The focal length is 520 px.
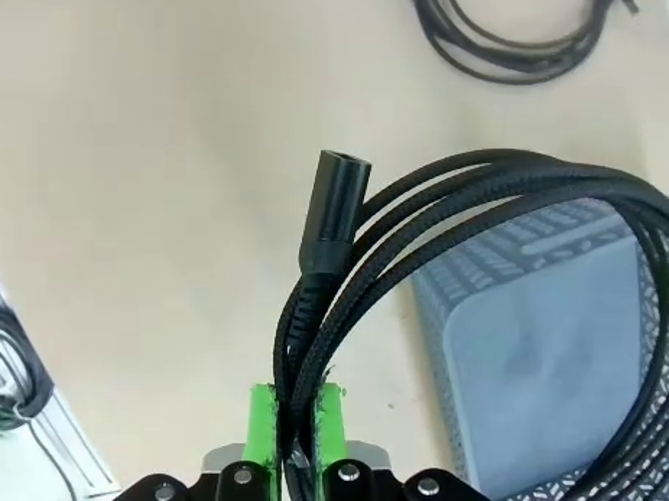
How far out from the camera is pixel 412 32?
13.38 inches

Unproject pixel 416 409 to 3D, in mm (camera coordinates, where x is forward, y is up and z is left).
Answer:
(428, -135, -72)

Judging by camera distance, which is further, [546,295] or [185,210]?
[546,295]

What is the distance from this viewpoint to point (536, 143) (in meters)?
0.37

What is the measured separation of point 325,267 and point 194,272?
267 mm

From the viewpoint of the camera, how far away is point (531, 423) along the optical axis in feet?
1.46

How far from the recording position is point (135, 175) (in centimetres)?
34.8

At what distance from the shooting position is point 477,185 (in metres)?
0.12

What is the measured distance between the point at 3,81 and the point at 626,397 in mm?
616

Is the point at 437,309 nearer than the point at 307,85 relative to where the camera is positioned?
Yes

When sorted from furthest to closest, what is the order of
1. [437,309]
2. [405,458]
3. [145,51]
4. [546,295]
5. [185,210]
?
[405,458]
[546,295]
[185,210]
[145,51]
[437,309]

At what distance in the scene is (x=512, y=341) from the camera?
1.364ft

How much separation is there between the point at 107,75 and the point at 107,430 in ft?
0.97

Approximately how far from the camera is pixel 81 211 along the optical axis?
350 millimetres

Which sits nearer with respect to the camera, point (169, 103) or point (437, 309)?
point (437, 309)

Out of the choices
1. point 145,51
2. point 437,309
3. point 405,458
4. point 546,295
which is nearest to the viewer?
point 437,309

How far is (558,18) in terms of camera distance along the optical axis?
345 millimetres

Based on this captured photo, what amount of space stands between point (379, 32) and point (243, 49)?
0.307 ft

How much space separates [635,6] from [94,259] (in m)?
0.46

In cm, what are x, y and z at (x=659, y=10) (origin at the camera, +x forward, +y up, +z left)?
(34.8, 20.4, -27.7)

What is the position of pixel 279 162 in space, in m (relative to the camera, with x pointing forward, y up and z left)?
(0.357, 0.061, 0.038)

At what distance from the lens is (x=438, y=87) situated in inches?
13.89

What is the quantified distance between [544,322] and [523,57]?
21.6 cm
